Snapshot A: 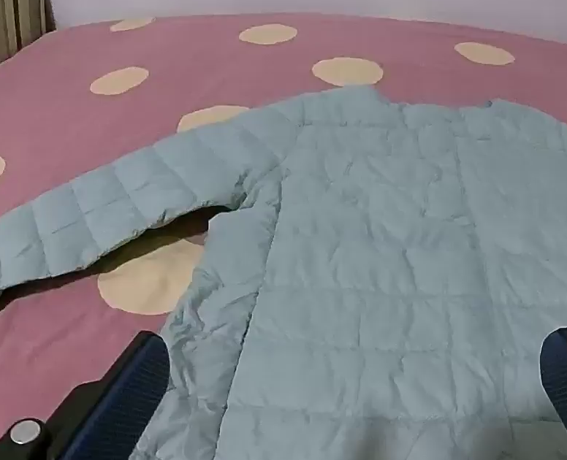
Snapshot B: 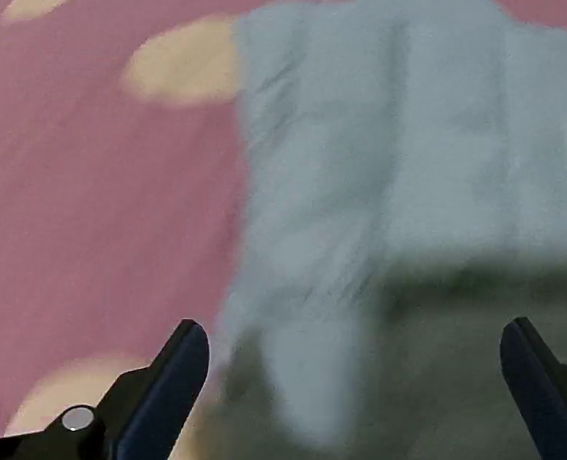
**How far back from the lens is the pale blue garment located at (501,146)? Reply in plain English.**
The scene depth at the pale blue garment located at (501,146) is 17.8cm.

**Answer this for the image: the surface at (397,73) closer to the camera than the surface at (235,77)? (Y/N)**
Y

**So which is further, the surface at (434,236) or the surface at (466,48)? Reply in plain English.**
Of the surface at (434,236) and the surface at (466,48), the one sitting further away is the surface at (466,48).

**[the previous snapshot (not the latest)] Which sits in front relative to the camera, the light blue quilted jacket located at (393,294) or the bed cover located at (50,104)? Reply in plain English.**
In the depth comparison of the light blue quilted jacket located at (393,294) and the bed cover located at (50,104), the closer one is the light blue quilted jacket.

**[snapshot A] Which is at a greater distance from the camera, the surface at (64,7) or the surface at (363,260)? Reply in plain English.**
Between the surface at (64,7) and the surface at (363,260), the more distant from the lens is the surface at (64,7).

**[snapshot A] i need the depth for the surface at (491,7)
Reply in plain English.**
The surface at (491,7) appears at a camera distance of 75.0cm.

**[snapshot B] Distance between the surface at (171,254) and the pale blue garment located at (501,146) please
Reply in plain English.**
The estimated distance from the pale blue garment located at (501,146) to the surface at (171,254) is 15.1cm.

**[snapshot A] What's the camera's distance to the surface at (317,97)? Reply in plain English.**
By my estimate, the surface at (317,97) is 54.4cm from the camera.

